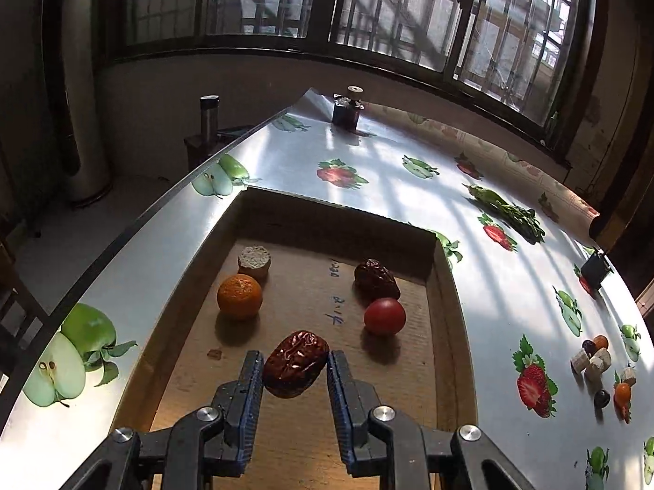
Using a heat-style depth colormap where near is light and far is dark, would the wrinkled red date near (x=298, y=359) or the orange near (x=240, y=294) be the darker patch? Answer the wrinkled red date or the orange near (x=240, y=294).
Answer: the orange
To bring the camera into contact with one of the orange near (x=240, y=294) or the wrinkled red date, which needs more travel?
Answer: the orange
